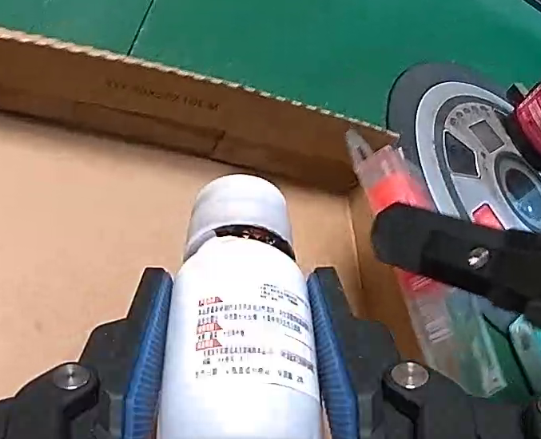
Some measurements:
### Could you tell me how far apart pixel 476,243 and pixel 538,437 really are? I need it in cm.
About 6.2 centimeters

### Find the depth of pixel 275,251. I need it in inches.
About 4.7 inches

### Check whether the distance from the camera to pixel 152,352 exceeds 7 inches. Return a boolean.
False

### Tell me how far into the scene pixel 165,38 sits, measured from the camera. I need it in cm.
About 23.0 centimeters

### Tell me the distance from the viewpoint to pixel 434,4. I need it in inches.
About 15.8 inches

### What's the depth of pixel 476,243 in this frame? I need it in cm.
About 12.0 centimeters

